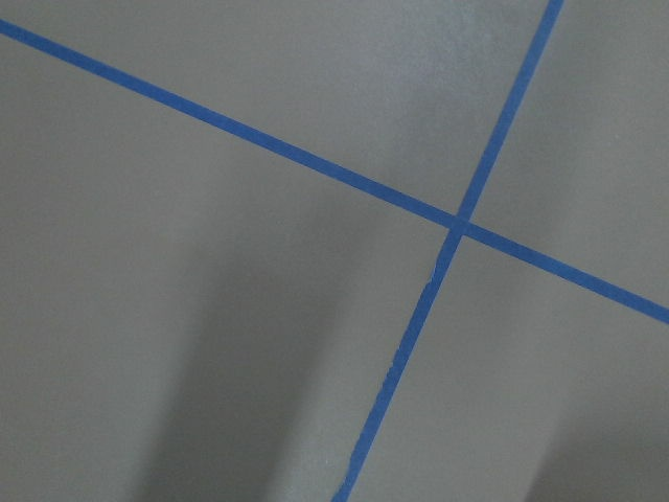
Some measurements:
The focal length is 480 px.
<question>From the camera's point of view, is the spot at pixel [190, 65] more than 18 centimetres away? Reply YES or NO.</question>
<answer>YES</answer>
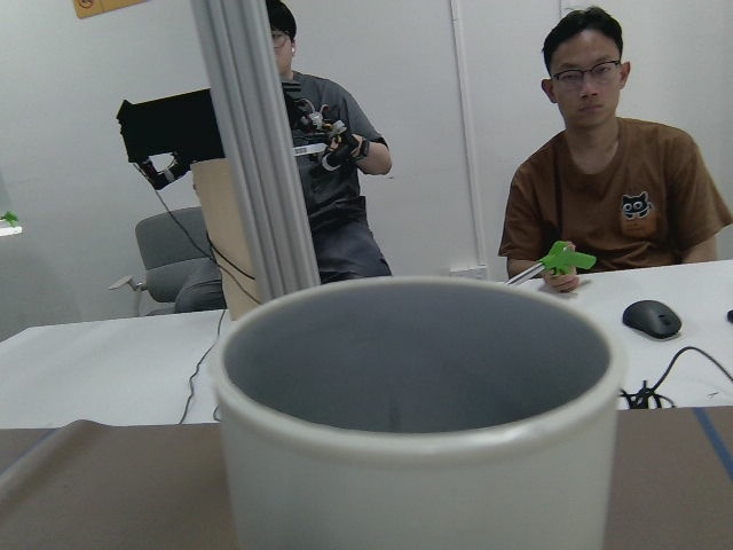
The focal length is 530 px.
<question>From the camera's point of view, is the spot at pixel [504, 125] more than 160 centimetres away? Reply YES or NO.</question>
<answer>YES</answer>
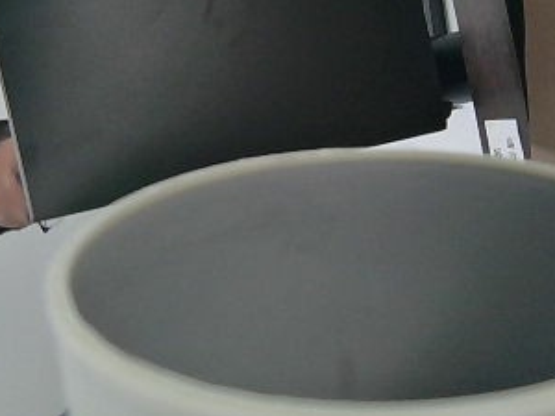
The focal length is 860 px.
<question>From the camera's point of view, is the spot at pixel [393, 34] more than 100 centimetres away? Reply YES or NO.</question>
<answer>NO</answer>
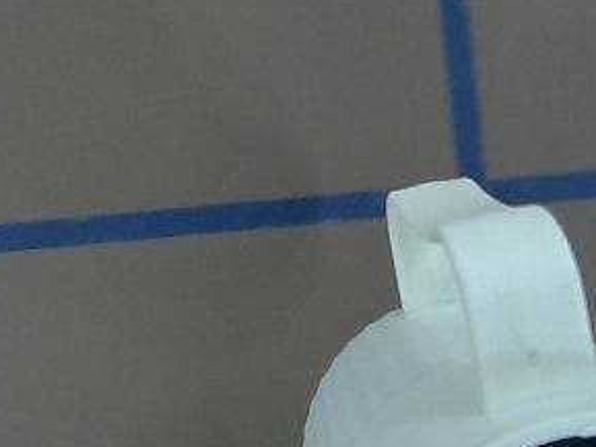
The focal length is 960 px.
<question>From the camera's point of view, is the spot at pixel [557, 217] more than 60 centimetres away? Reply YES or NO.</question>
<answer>NO</answer>
